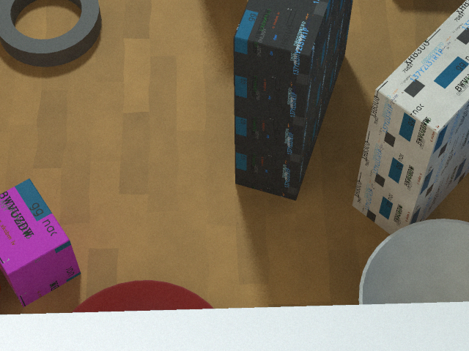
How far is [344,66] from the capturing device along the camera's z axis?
3.539 ft

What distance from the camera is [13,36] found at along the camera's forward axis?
1.071 m

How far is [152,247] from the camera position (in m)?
0.976

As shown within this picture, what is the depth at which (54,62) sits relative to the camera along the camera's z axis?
1076 millimetres

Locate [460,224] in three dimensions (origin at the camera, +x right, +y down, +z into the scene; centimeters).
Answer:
(20.3, 4.4, 91.4)

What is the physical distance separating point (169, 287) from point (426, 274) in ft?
0.783

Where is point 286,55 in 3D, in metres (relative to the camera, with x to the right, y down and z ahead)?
(0.041, -0.094, 0.800)

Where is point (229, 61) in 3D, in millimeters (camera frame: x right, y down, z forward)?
(-5, -122, 1083)

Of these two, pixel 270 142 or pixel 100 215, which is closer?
pixel 270 142

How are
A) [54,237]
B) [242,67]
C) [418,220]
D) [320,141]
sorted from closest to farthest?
[242,67] < [54,237] < [418,220] < [320,141]

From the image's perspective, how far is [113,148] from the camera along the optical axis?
3.382 ft

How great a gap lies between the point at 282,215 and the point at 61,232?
0.219 m

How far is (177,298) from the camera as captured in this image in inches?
36.69

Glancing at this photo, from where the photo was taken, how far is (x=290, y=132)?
2.937ft

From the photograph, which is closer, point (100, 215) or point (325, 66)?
point (325, 66)

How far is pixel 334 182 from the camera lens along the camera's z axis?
1010mm

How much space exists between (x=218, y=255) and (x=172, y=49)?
9.78 inches

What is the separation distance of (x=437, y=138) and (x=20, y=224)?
0.372 metres

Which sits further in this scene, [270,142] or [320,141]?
[320,141]

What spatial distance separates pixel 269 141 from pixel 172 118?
16.3 centimetres

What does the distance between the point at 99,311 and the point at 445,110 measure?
359 mm

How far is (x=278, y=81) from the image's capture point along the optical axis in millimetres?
834

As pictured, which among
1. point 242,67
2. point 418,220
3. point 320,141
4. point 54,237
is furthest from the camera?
point 320,141
